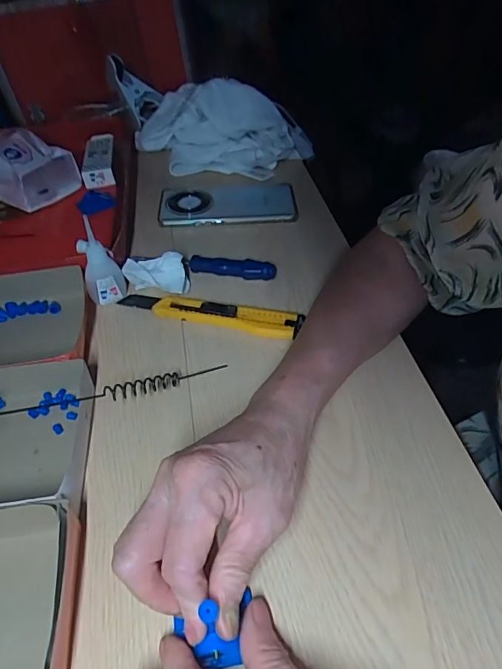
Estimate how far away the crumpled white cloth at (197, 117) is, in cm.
63.4
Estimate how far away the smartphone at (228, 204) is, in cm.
56.6
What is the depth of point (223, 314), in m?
0.425
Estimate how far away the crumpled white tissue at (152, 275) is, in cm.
45.1
